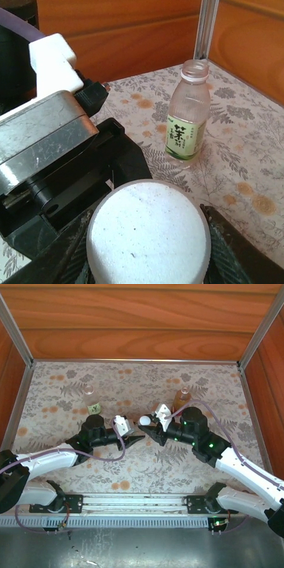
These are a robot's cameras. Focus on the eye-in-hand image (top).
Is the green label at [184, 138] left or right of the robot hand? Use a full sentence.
Relative to the gripper, the green label at [184, 138] is on the right.
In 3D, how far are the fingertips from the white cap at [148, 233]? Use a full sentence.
The gap between the jaw tips and the white cap at [148, 233] is about 2.2 cm.
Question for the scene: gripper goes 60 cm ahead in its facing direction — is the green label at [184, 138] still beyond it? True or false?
false
